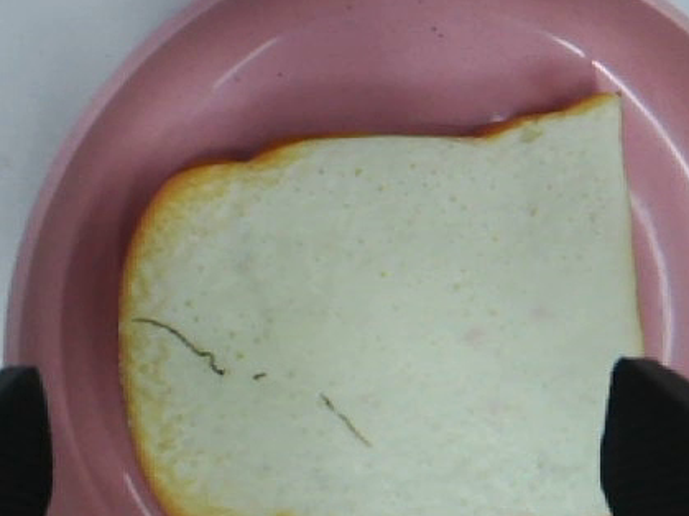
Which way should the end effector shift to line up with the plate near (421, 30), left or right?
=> Right.
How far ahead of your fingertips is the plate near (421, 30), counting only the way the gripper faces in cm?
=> 11.3cm.
